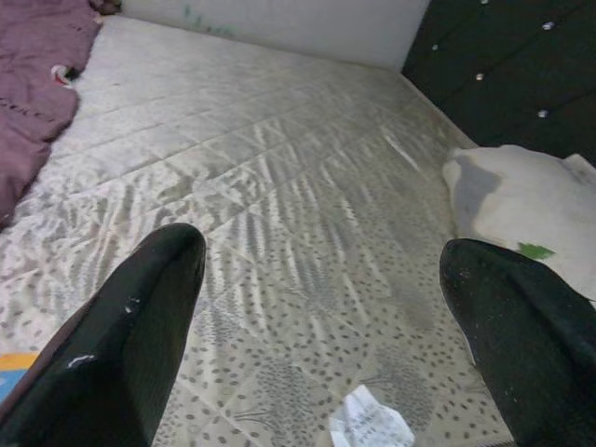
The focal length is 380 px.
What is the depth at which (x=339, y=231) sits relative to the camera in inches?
26.09

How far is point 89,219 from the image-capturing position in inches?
21.07

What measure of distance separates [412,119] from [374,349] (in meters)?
0.872

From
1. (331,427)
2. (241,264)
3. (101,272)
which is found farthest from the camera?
(241,264)

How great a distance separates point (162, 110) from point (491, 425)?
80.2 centimetres

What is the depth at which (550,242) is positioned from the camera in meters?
0.558

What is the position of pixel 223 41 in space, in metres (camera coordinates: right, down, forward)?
(-0.255, -0.601, 1.238)

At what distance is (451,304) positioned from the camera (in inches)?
3.93

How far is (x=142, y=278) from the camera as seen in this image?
0.231 feet

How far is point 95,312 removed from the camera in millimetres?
63

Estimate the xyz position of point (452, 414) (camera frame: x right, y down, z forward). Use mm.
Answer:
(182, 231, 456)

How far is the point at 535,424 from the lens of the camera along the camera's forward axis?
0.068m

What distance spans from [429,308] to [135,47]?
976 millimetres

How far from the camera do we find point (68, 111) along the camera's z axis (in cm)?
70.2

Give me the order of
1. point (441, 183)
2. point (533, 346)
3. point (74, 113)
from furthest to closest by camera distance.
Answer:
point (441, 183) > point (74, 113) > point (533, 346)

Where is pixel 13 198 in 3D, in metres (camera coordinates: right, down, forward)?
(-0.391, -0.035, 0.511)

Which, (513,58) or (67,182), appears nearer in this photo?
(67,182)

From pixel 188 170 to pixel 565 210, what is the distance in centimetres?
63.7

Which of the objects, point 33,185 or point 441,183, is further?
point 441,183

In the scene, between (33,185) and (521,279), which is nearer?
(521,279)

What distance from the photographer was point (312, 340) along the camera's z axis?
48.2 cm

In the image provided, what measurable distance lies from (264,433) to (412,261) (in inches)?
15.14

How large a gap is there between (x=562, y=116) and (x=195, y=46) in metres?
1.023
